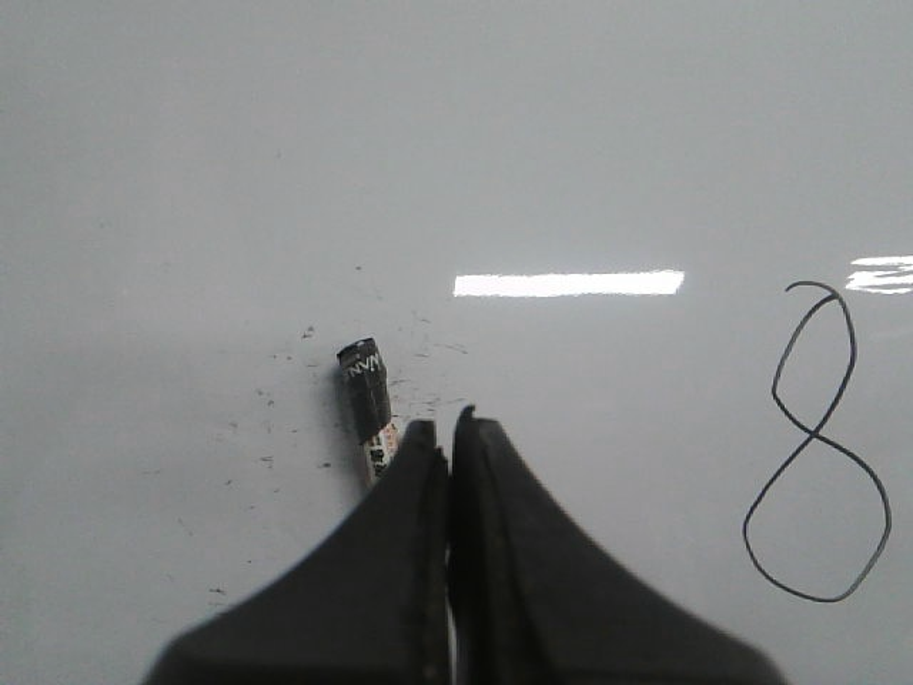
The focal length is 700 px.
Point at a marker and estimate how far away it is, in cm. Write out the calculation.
Location: (363, 367)
Edges: (354, 415), (390, 406)
Apparent size = sqrt((390 - 354)^2 + (415 - 406)^2) = 37 px
Physical size ≈ 1.8 cm
Depth = focal length * physical size / apparent size = 700 * 1.8 / 37 = 34.1 cm
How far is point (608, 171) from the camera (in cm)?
36.6
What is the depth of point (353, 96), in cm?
35.6
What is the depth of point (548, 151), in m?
0.36
